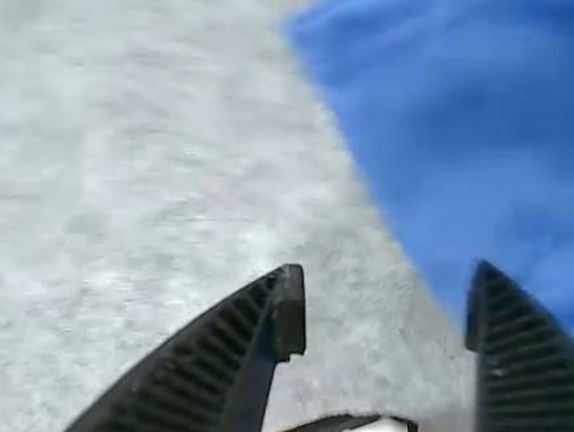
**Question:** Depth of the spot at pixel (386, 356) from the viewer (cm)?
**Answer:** Approximately 21.6 centimetres.

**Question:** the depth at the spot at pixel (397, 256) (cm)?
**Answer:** The camera is 19.7 centimetres from the spot at pixel (397, 256).

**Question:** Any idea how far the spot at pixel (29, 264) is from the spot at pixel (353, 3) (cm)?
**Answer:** About 13.5 centimetres.

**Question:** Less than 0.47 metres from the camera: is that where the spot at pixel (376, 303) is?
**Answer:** yes

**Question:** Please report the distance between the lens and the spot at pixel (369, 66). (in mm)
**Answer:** Approximately 170 millimetres.

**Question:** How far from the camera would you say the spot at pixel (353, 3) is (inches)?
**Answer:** Roughly 6.4 inches from the viewpoint.

